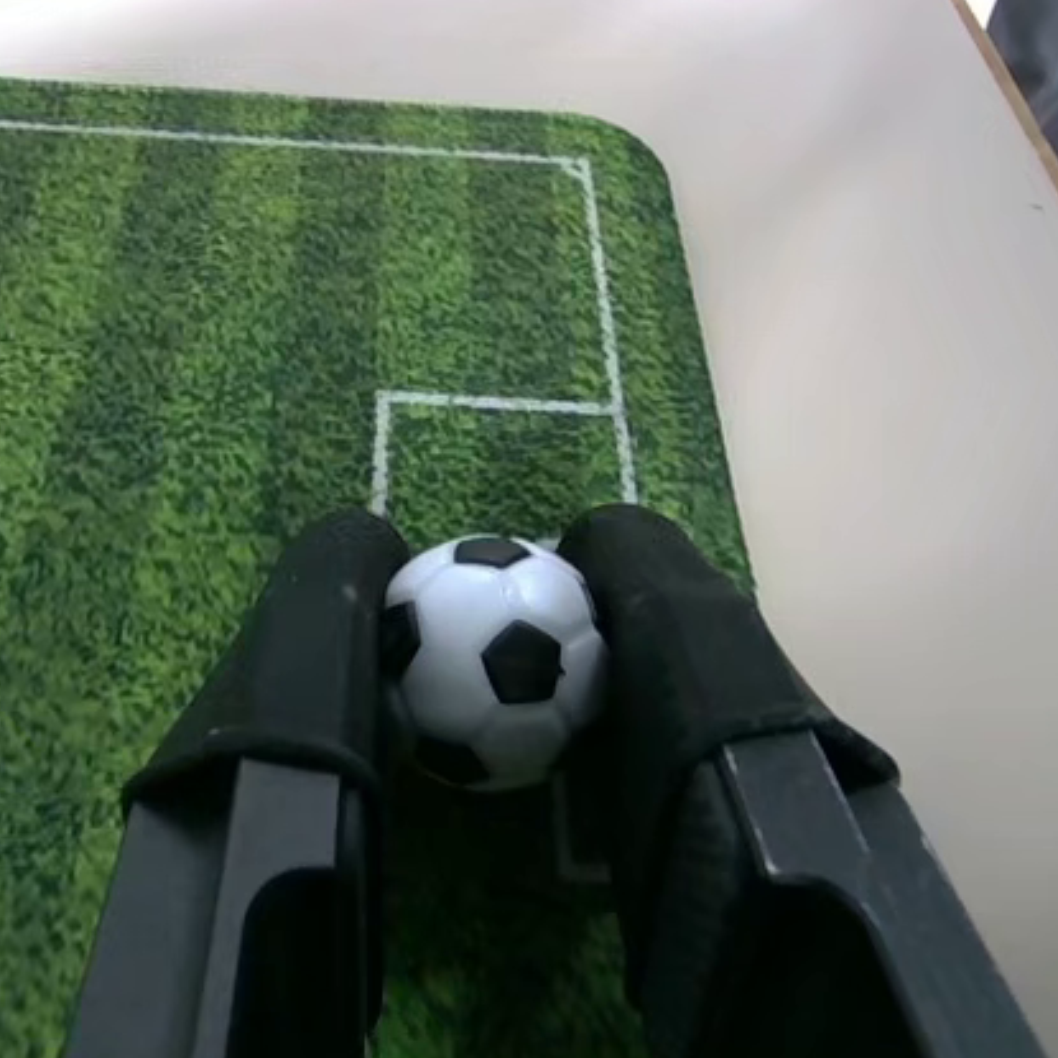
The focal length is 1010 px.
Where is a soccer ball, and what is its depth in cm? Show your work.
Position in the image: (490, 656)
Edges: (494, 539), (494, 789)
Apparent span = 789 - 539 = 250 px
Real span: about 2.0 cm
Distance = focal length * real span / apparent span = 1010 * 2.0 / 250 = 8.1 cm
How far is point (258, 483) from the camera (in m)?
0.12
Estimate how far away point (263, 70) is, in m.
0.17
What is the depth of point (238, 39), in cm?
17.0
